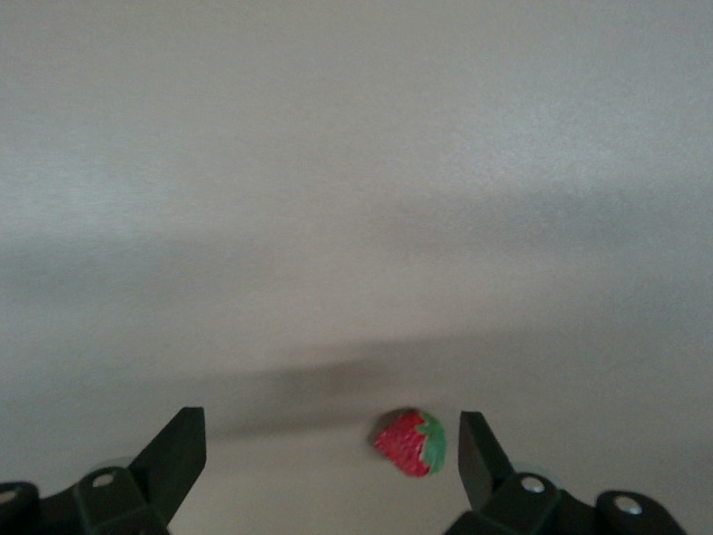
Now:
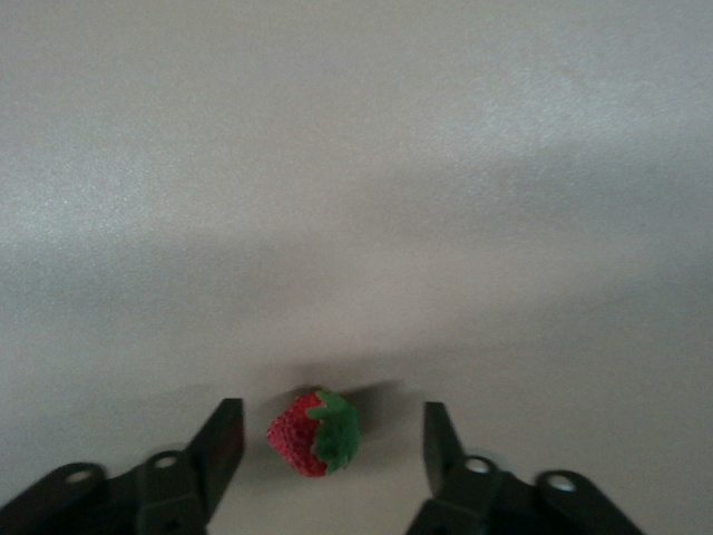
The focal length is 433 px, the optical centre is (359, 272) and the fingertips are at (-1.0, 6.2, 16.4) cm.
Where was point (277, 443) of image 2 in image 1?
[388, 450]
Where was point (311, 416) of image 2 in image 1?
[419, 431]
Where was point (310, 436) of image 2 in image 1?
[420, 446]
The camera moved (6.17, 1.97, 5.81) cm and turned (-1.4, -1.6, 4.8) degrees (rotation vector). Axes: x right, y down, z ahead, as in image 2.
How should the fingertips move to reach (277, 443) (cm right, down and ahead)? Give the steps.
In image 1: (388, 450)
Lens distortion: small
Without the rotation = (388, 450) rotated by (1.4, 1.6, -4.8) degrees = (414, 435)
Parallax in x = 414 - 277 = 137 px
Pixels from centre = 414 - 359 = 55 px
Depth = (focal length × move right - pixels from centre × move ahead) / parallax = (433 × 6.17 - 55 × 5.81) / 137 = (2671.61 - 319.55) / 137 = 2352.06 / 137 = 17.2 cm
Right of the camera = (x - centre x) × depth / focal length = (277 - 359) × 17.2 / 433 = -3.3 cm
Down from the camera = (y - centre y) × depth / focal length = (443 - 272) × 17.2 / 433 = 6.8 cm
From the fingertips = (right, down, depth) - fingertips = (-3.3, 6.8, 17.2) - (-1.0, 6.2, 16.4) = (-2.3, 0.6, 0.8) cm
Between the fingers? maybe
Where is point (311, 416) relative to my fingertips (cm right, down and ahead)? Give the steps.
In image 1: (419, 431)
Lens distortion: small
Without the rotation = (419, 431) rotated by (1.4, 1.6, -4.8) degrees = (443, 414)
Parallax in x = 443 - 311 = 132 px
Pixels from centre = 443 - 359 = 84 px
Depth = (focal length × move right - pixels from centre × move ahead) / parallax = (433 × 6.17 - 84 × 5.81) / 132 = (2671.61 - 488.04) / 132 = 2183.57 / 132 = 16.5 cm
Right of the camera = (x - centre x) × depth / focal length = (311 - 359) × 16.5 / 433 = -1.8 cm
Down from the camera = (y - centre y) × depth / focal length = (416 - 272) × 16.5 / 433 = 5.5 cm
From the fingertips = (right, down, depth) - fingertips = (-1.8, 5.5, 16.5) - (-1.0, 6.2, 16.4) = (-0.8, -0.7, 0.1) cm
Between the fingers? yes
